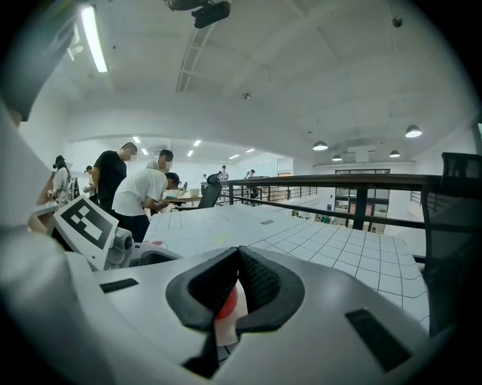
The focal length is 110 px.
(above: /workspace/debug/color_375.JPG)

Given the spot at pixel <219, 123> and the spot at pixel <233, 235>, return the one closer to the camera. the spot at pixel <233, 235>
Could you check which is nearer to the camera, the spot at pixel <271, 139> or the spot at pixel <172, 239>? the spot at pixel <172, 239>
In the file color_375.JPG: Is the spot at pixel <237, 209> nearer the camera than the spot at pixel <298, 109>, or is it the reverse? the spot at pixel <237, 209>
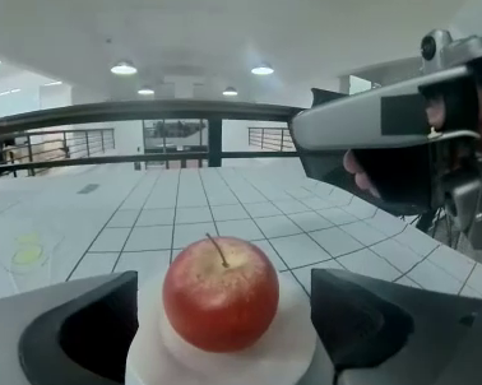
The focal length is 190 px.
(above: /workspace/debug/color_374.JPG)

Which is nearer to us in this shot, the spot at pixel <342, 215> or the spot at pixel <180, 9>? the spot at pixel <342, 215>
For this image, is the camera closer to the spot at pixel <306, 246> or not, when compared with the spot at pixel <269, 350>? nope
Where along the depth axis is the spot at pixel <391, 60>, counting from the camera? about 225.4 cm
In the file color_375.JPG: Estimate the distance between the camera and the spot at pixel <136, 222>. about 81.8 cm
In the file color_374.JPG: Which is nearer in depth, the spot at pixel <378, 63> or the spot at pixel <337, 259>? the spot at pixel <337, 259>
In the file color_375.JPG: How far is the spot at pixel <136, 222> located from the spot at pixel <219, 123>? about 300.2 cm
